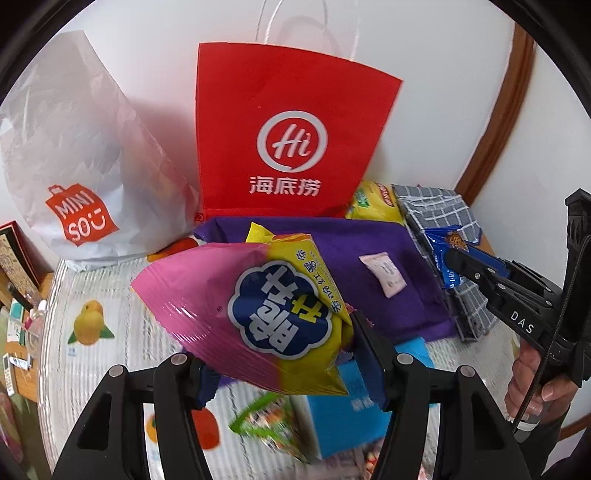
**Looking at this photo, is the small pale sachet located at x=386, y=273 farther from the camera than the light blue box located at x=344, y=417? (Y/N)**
Y

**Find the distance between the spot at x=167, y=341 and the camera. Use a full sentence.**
The spot at x=167, y=341 lies at roughly 8.6 inches from the camera.

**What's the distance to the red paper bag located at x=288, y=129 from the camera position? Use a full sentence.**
From the viewpoint of this photo, the red paper bag located at x=288, y=129 is 9.0 inches away.

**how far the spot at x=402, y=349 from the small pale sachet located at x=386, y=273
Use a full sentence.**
The straight-line distance between the spot at x=402, y=349 and the small pale sachet located at x=386, y=273 is 5.4 inches.

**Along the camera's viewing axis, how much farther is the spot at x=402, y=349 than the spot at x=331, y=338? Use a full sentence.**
The distance from the camera to the spot at x=402, y=349 exceeds that to the spot at x=331, y=338 by 4.8 inches.

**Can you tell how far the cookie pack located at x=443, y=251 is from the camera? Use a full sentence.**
The depth of the cookie pack located at x=443, y=251 is 6.7 inches.

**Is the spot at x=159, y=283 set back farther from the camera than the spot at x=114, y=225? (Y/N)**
N

